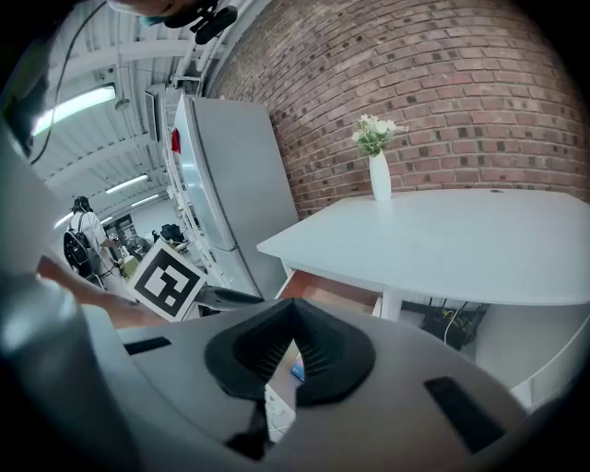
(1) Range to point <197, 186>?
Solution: 61.0cm
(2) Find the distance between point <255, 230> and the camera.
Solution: 76.5cm
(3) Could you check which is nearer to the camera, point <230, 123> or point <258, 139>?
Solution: Point <230, 123>
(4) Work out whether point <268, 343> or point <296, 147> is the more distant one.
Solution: Point <296, 147>
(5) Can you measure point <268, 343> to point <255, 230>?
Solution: 73.3cm
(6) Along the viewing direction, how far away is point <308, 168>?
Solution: 86.5cm
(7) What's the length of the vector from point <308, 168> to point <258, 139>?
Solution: 36.0cm
